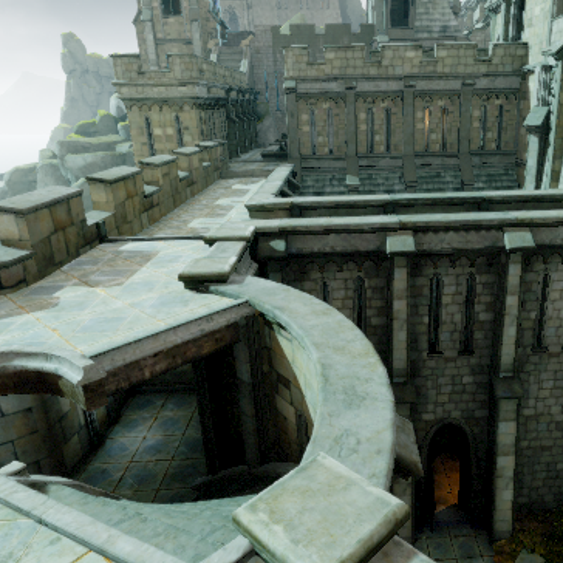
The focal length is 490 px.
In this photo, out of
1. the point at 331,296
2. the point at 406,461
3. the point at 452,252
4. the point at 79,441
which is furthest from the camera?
the point at 331,296

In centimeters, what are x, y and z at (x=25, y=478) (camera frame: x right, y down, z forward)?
(-233, 184, 512)

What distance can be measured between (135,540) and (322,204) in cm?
1317

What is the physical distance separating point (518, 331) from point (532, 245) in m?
2.70

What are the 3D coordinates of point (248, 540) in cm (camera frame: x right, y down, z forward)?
(-22, 196, 388)

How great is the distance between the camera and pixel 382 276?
45.2ft

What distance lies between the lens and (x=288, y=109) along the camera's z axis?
27.0 m

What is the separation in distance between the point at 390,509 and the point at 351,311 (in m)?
10.7

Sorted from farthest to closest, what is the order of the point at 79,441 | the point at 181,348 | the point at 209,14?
the point at 209,14, the point at 79,441, the point at 181,348

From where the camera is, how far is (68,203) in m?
12.0

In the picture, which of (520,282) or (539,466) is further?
(539,466)

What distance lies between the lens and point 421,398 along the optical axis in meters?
14.9

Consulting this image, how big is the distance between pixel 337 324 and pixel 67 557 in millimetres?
4299

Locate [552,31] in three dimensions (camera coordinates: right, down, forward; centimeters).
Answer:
(1290, -1190, 2155)

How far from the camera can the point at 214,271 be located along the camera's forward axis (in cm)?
937

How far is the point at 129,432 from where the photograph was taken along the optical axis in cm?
1329

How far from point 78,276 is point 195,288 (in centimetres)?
293

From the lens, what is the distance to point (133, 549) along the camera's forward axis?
3.97m

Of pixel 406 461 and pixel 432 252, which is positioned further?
pixel 432 252

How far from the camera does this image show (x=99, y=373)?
7135 mm

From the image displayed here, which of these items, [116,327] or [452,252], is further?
[452,252]

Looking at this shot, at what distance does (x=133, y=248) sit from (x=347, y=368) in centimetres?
825

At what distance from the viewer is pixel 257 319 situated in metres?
8.50
